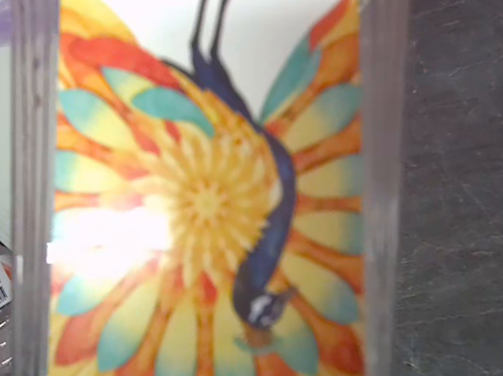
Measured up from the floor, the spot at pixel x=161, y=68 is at 305 mm.
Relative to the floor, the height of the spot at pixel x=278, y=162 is 294 mm.
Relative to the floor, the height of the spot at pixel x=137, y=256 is 292 mm.
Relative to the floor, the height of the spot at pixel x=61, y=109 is 305 mm.
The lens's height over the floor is 346 mm.
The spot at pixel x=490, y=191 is 0 mm above the floor.
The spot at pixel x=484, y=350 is 0 mm above the floor.
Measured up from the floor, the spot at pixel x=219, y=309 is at 286 mm.
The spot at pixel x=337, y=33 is 300 mm above the floor.
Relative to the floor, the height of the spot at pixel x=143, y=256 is 292 mm.
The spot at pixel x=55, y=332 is 289 mm above the floor.
